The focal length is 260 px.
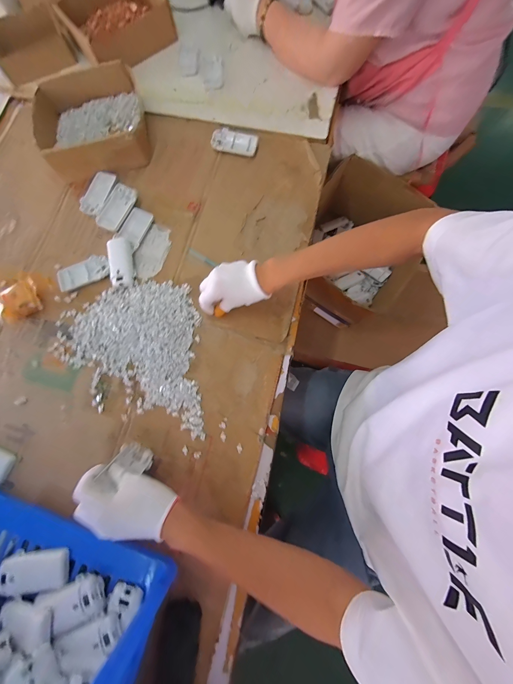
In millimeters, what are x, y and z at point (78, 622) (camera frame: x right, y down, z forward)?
(-225, 354, 330)

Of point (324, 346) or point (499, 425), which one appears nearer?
point (499, 425)

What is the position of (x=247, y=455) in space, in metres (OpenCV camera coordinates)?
(-0.015, 0.185, 0.427)

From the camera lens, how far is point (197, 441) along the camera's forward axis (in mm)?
435

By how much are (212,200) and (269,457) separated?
1.643 ft

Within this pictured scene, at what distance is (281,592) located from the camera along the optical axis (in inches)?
12.68

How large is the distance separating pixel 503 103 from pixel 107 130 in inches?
64.34

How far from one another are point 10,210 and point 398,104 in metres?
0.867

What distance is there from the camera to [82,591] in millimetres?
344

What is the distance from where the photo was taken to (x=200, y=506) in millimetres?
405

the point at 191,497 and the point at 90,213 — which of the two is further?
the point at 90,213

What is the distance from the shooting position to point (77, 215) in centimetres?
53.5

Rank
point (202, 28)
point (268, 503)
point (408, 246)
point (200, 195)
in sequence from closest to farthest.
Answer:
point (408, 246) < point (200, 195) < point (202, 28) < point (268, 503)

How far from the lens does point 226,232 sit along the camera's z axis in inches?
20.30

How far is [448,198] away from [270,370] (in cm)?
134.3

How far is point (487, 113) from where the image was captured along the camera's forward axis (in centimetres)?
118.2

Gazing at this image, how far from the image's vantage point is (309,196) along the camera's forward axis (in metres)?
0.535

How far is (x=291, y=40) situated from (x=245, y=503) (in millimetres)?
908

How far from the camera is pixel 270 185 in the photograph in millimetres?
547

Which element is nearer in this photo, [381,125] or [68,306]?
[68,306]

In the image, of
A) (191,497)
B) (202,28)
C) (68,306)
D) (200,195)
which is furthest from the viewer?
(202,28)

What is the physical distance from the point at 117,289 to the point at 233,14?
0.681 metres

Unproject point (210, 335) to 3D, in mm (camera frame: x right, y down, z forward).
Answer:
(-82, -11, 470)
